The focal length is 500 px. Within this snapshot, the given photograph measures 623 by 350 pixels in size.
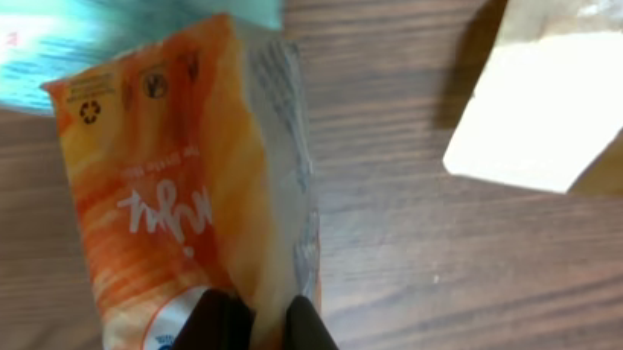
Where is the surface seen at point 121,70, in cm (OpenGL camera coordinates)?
(-4.4, 2.4, -10.9)

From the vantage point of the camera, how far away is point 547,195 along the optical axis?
0.195 metres

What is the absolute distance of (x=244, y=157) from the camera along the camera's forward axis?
3.76 inches

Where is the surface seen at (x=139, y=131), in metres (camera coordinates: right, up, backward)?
(-0.039, 0.010, -0.107)

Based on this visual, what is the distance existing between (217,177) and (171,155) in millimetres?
15

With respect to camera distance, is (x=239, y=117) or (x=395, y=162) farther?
(x=395, y=162)

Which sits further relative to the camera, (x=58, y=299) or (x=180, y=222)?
(x=58, y=299)

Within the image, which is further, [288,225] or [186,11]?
[186,11]

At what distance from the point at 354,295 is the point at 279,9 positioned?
119mm

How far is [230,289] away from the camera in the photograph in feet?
0.318

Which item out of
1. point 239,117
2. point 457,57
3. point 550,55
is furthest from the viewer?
point 457,57

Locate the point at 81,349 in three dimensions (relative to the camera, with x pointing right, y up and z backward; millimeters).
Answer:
(-103, -78, -215)

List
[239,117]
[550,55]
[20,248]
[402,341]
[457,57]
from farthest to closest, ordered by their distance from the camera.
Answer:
[402,341] → [20,248] → [457,57] → [550,55] → [239,117]

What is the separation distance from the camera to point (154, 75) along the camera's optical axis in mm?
106

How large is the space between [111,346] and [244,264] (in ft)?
0.138

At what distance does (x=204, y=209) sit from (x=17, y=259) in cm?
13.8

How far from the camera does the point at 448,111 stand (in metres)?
0.178

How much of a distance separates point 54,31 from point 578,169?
6.99 inches

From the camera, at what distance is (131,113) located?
0.355 ft

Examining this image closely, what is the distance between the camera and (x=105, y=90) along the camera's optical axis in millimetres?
111

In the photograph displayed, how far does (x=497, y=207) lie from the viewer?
0.196 meters

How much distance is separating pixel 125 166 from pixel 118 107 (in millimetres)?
14

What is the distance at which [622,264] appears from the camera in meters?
0.212
